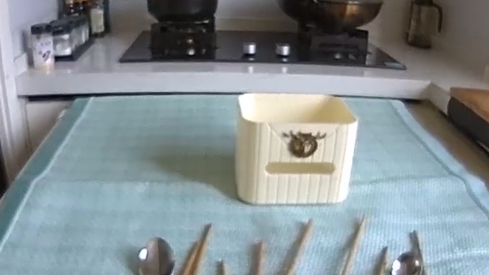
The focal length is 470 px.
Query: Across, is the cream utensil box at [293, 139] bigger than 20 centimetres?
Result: no
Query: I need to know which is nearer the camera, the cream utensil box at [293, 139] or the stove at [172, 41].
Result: the cream utensil box
